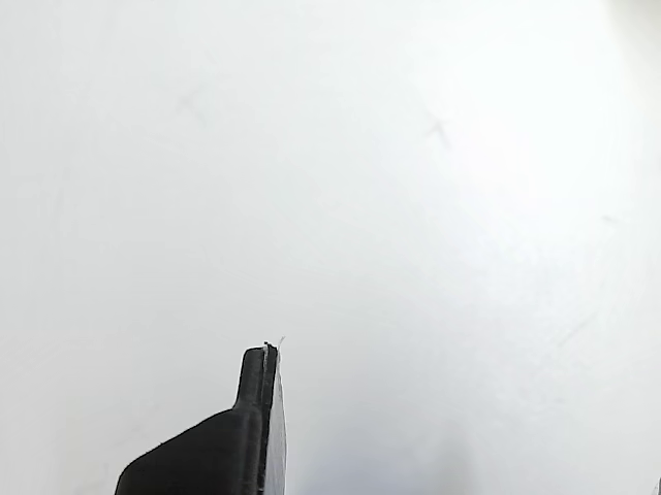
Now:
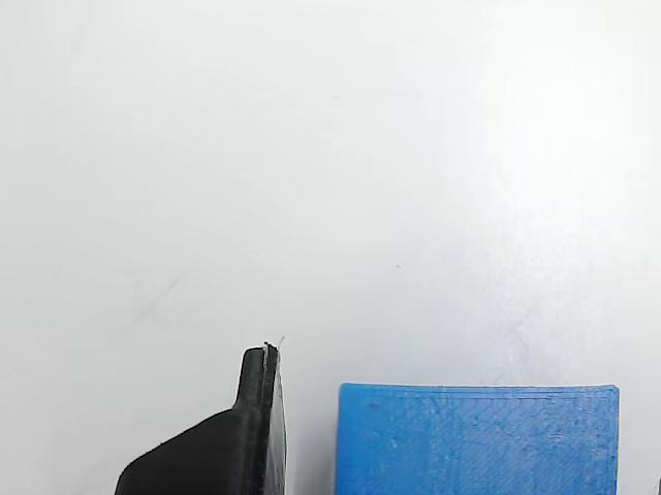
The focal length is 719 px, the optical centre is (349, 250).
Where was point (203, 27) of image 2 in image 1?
[164, 197]
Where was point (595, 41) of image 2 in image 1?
[492, 207]
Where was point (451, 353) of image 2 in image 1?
[353, 473]
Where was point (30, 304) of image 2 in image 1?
[43, 425]
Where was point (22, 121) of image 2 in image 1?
[21, 271]
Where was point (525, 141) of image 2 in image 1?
[420, 306]
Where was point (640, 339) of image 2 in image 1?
[503, 463]
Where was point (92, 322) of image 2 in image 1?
[92, 441]
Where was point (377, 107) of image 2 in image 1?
[302, 278]
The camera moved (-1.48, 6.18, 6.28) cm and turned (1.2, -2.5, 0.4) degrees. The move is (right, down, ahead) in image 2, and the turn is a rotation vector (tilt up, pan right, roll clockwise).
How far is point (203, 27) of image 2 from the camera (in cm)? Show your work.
Same point in image 1: (164, 197)
Lens distortion: too large to triangulate
Estimated depth ~ 23.1 cm
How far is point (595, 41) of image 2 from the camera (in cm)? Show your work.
Same point in image 1: (492, 207)
Lens distortion: too large to triangulate
Estimated depth ~ 22.9 cm
